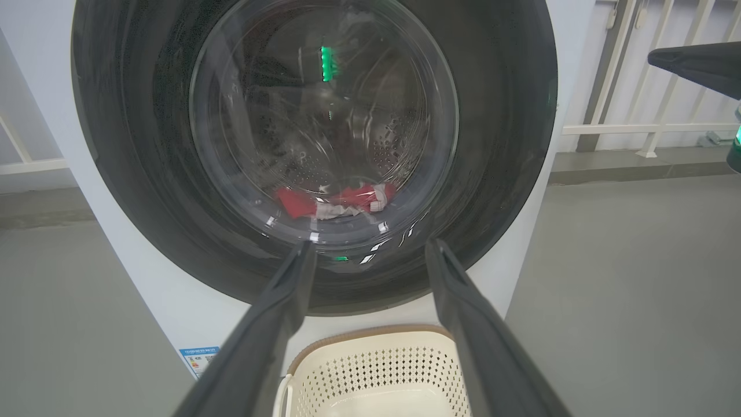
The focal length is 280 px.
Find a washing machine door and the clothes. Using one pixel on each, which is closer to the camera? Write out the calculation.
Washing machine door: pixel (498, 174), depth ≈ 33.4 cm
Clothes: pixel (336, 200), depth ≈ 45.5 cm
Depths: 33.4 < 45.5
Answer: washing machine door
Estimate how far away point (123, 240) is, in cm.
35.3
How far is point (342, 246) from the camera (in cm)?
41.8
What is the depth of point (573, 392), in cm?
53.1
